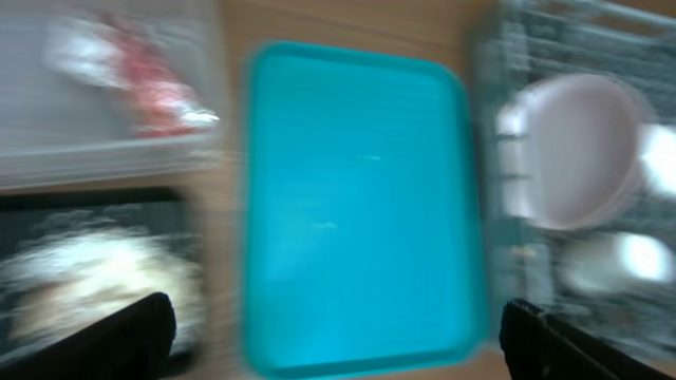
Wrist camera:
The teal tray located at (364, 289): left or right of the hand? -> Right
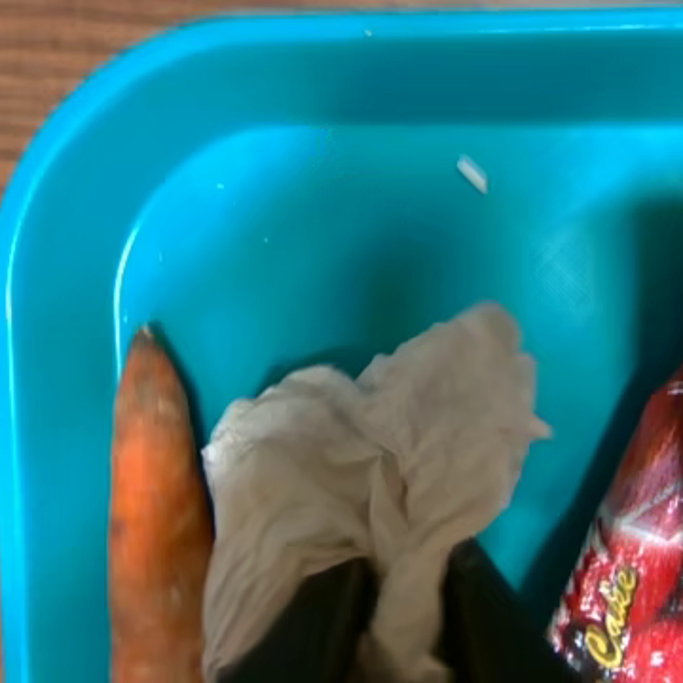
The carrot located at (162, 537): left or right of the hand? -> Left
